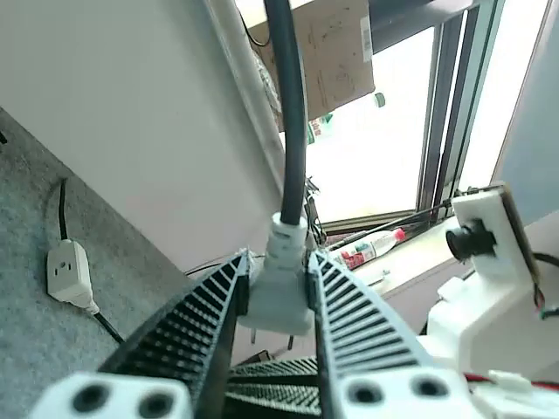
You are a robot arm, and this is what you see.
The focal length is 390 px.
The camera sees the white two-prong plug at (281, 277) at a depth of 13.1 cm.
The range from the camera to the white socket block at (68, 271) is 34.4 cm.
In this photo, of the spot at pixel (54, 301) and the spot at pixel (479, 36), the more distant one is the spot at pixel (479, 36).
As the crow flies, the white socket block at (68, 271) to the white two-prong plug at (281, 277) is 28.3 cm.
